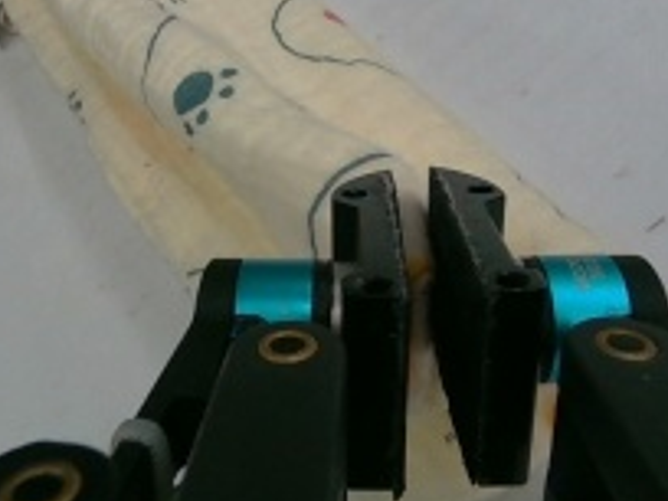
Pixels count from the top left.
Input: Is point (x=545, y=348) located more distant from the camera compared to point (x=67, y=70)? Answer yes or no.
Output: no
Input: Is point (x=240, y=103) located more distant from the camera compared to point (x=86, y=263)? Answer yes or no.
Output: no
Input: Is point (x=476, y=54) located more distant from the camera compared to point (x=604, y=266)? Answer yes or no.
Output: yes
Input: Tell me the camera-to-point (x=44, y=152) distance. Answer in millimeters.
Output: 228 mm
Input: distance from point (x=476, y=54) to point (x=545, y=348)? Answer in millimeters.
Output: 127 mm
